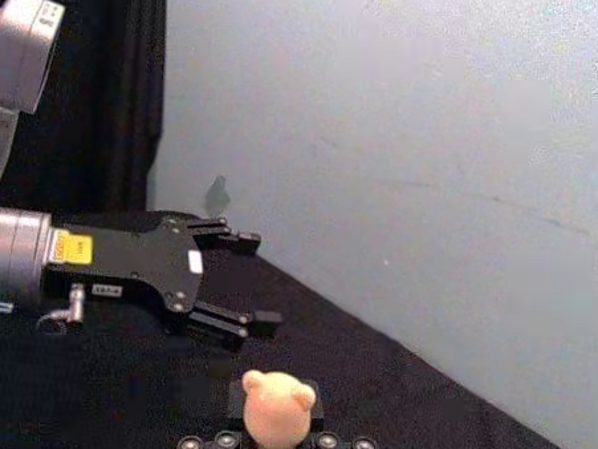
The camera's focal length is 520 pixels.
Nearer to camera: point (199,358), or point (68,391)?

point (68,391)

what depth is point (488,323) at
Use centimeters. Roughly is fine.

approximately 50 cm

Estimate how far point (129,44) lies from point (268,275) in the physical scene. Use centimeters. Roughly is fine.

approximately 48 cm

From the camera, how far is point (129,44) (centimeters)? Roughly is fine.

approximately 86 cm

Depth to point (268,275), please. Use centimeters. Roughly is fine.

approximately 68 cm

